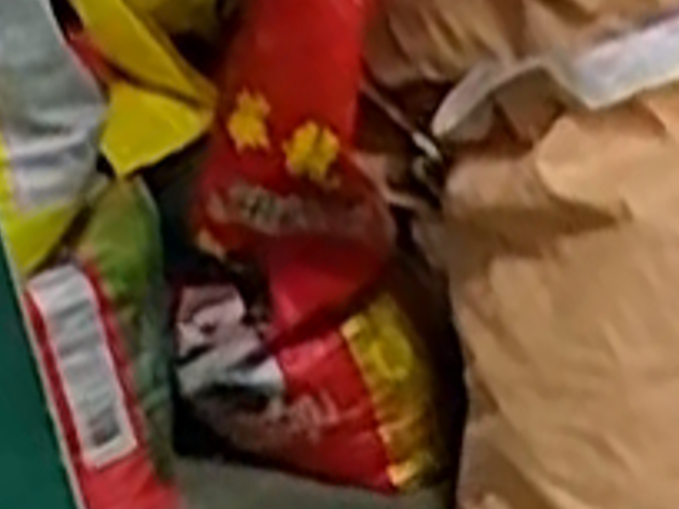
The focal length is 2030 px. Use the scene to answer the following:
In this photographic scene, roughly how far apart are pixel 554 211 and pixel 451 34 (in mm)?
200

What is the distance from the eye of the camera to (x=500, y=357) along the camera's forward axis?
1.723 meters

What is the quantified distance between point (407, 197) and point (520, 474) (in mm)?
318

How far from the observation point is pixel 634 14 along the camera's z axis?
68.06 inches

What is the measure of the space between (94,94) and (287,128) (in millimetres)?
198

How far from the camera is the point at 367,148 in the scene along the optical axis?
1821mm

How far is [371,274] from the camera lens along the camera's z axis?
6.158ft

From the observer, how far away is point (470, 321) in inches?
68.56

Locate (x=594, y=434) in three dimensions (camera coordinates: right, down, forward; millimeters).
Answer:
(210, 148, 1687)

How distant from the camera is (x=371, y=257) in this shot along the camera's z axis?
6.136 ft

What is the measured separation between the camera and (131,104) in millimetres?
1891

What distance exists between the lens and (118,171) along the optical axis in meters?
1.856

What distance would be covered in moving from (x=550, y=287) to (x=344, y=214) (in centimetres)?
21.8

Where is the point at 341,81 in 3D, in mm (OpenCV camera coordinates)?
(1, -144, 1693)

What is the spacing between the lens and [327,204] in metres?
1.818

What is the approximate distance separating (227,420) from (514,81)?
484 millimetres

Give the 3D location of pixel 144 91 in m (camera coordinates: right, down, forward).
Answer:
(-0.182, -0.153, 1.902)

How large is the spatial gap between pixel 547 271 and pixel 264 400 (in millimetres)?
340
